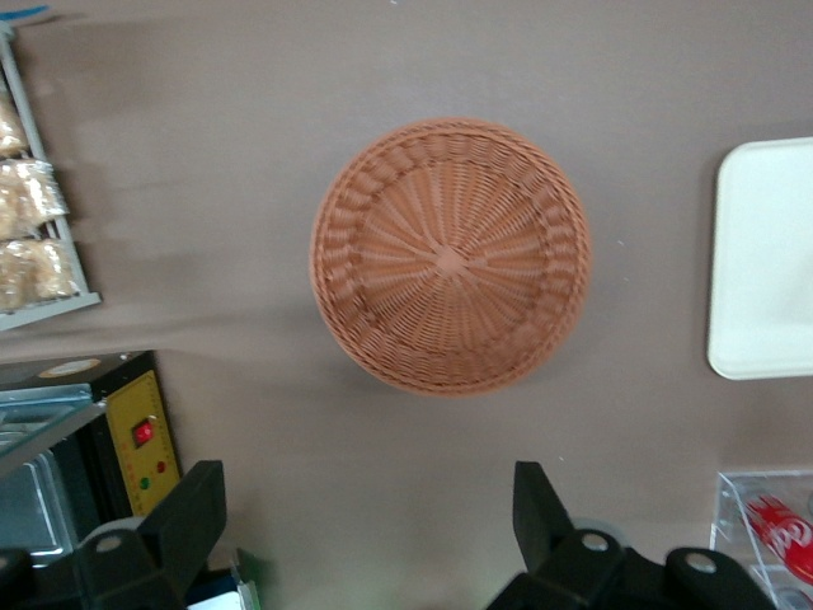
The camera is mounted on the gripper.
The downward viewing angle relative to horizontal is 77°.
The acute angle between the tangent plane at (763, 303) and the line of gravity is 90°.
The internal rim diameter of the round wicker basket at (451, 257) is 0.274 metres.
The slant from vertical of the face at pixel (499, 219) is 88°.
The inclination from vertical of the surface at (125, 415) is 2°.
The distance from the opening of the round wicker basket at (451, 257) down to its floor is 0.047 metres.
